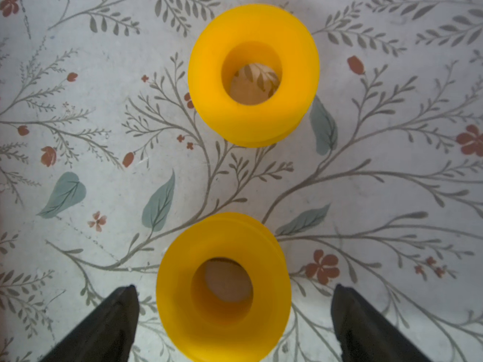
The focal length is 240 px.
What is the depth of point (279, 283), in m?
0.101
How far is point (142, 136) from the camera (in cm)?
14.1
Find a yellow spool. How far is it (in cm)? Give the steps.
Location: (254, 34)
Endpoints: (212, 128), (295, 17)
Size in the image = sqrt((295 - 212)^2 + (128 - 17)^2) = 139 px
Physical size: about 5.8 cm
Distance from the camera = focal length * physical size / size in the image = 240 * 5.8 / 139 = 10.0 cm
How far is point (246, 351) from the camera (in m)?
0.101
